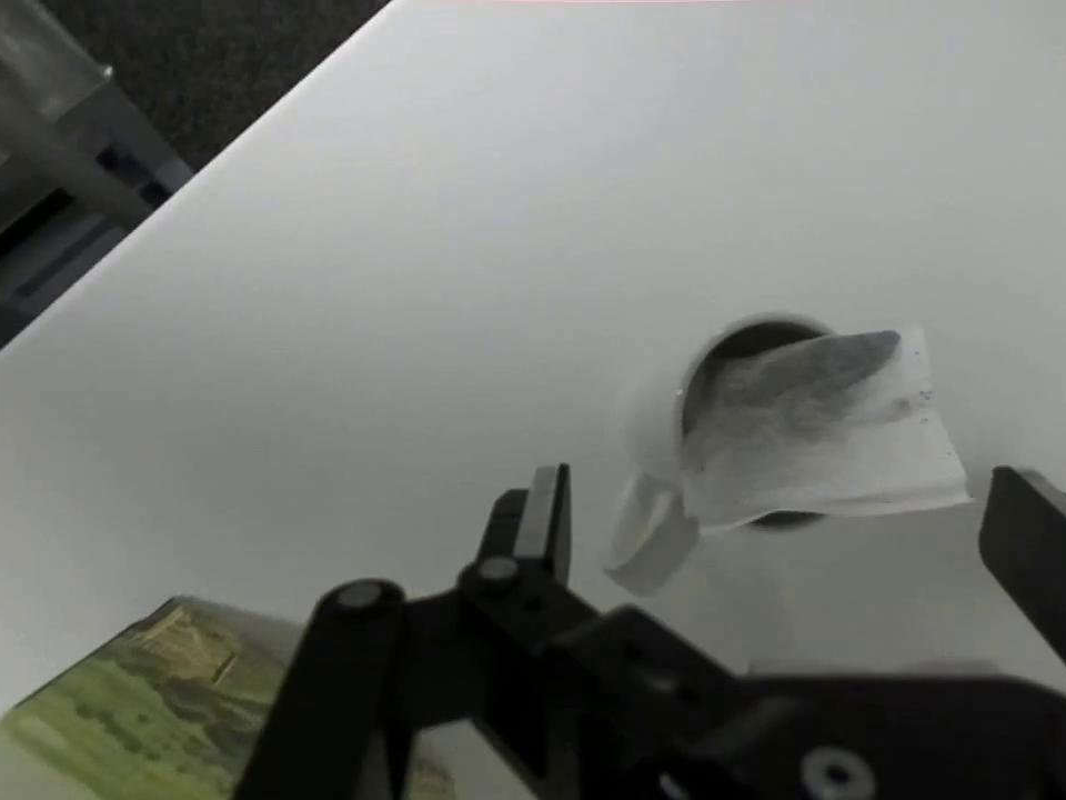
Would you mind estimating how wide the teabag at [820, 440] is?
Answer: Just about 7 cm.
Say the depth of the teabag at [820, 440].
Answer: Looks like 24 cm.
